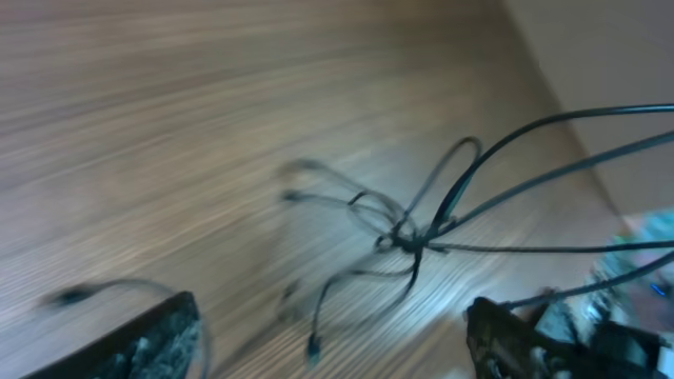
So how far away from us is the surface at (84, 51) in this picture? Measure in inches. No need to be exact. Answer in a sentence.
The range from the camera to the surface at (84, 51) is 13 inches.
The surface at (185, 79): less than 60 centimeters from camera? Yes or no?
yes
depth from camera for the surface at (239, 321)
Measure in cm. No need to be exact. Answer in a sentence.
From the viewpoint of this photo, the surface at (239, 321) is 33 centimeters away.
